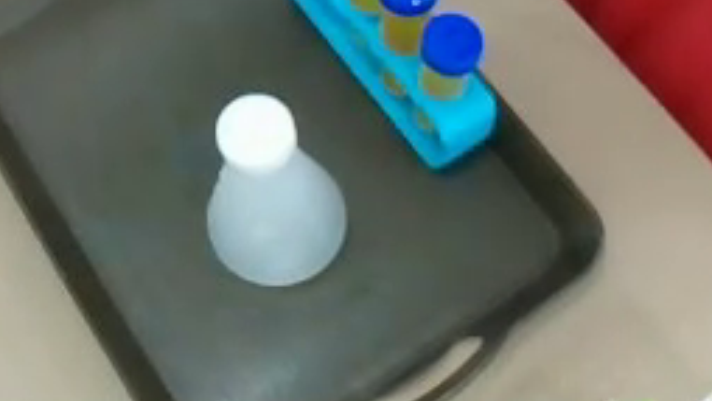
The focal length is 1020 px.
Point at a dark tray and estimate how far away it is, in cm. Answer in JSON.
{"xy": [96, 74], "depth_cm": 67.9}
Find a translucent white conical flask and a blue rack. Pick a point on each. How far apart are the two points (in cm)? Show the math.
Translucent white conical flask: at (278, 220), depth ≈ 55.2 cm
Blue rack: at (447, 130), depth ≈ 59.0 cm
Gap across the image ≈ 10.8 cm
Depth gap = 59.0 − 55.2 = 3.8 cm
Straight-line distance = √(gap across the image² + depth gap²) = √(10.8² + 3.8²) = 11.4 cm
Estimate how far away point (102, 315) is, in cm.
59.2
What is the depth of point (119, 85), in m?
0.674
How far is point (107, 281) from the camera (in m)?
0.617
